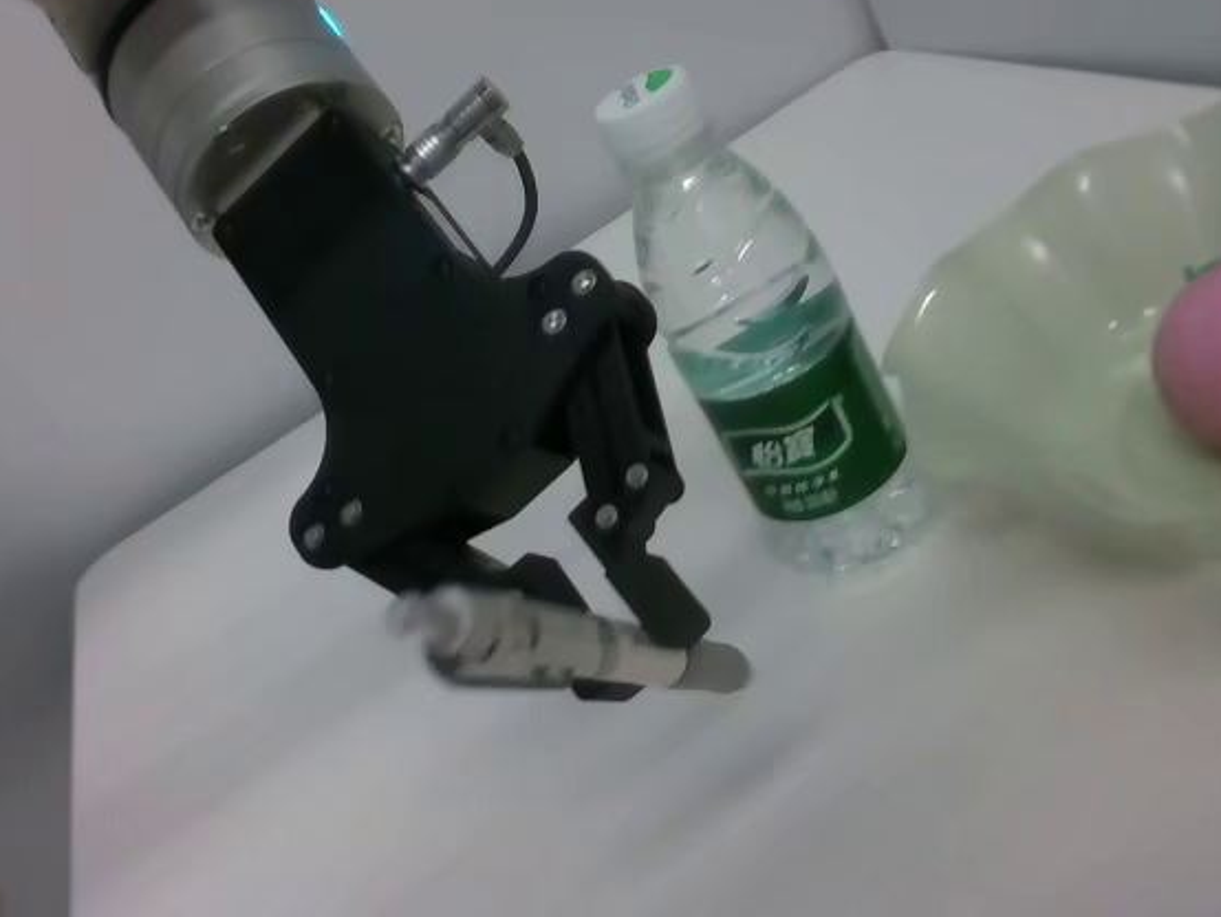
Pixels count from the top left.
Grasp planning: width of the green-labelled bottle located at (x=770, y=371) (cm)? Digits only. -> 5.9
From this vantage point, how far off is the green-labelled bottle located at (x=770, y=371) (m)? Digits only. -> 0.414
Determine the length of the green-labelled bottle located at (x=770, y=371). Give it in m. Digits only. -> 0.179
